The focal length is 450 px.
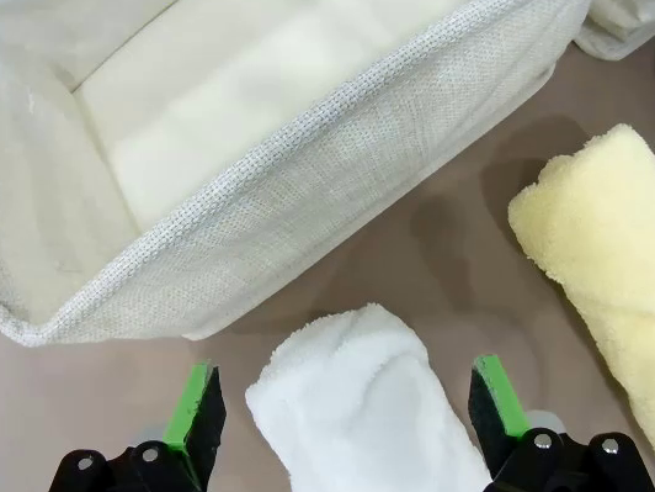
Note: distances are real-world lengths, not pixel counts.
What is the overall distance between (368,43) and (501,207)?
12.6 cm

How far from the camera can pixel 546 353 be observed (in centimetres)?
22.3

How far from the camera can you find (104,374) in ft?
0.86

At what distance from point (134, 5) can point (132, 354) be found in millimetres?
232

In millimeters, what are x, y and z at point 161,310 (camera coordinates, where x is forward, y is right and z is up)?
(157, -61, -24)

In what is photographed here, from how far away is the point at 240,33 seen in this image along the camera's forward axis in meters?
0.27

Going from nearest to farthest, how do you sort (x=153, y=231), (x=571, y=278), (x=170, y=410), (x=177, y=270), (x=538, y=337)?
1. (x=153, y=231)
2. (x=177, y=270)
3. (x=571, y=278)
4. (x=538, y=337)
5. (x=170, y=410)

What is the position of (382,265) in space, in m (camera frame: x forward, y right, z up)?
(0.242, 0.030, -0.011)

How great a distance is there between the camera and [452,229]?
0.24 meters

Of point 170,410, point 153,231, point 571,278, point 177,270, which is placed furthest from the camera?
point 170,410

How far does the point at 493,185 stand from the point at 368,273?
0.09 m

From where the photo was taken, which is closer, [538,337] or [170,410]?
[538,337]

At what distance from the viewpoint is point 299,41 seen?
25.9cm

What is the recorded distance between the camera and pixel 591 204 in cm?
16.3

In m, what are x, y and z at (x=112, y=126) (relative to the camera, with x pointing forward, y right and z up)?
(0.275, -0.148, 0.082)

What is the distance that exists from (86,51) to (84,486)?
0.952 feet

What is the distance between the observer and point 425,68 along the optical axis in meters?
0.12

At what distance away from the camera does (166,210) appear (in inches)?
10.25

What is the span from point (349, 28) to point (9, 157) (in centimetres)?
20.9

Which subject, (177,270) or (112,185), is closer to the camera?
(177,270)

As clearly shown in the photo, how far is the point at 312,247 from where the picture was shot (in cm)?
20.5

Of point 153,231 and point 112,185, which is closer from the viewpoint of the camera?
point 153,231
